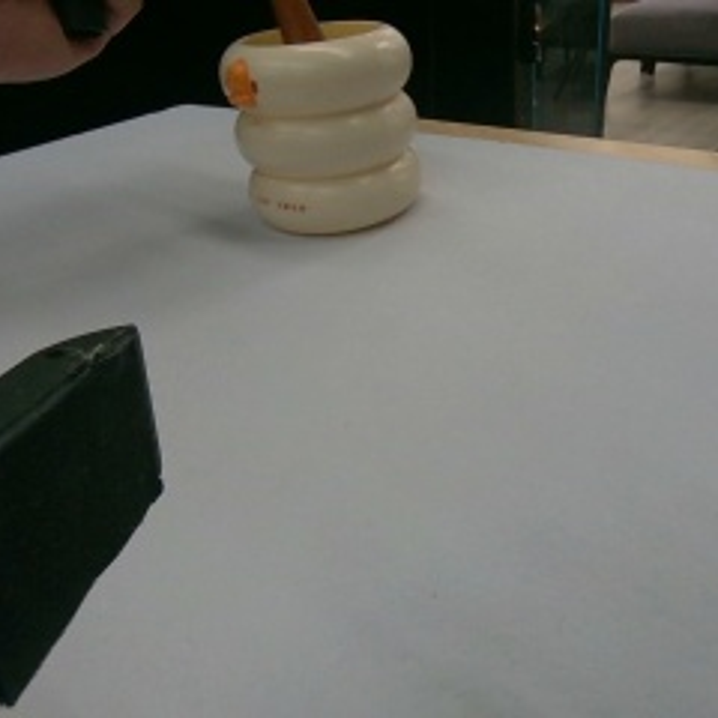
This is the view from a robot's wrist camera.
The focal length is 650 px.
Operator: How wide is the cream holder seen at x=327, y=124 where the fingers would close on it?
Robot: About 98 millimeters.
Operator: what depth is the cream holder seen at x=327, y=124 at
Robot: About 335 millimeters.
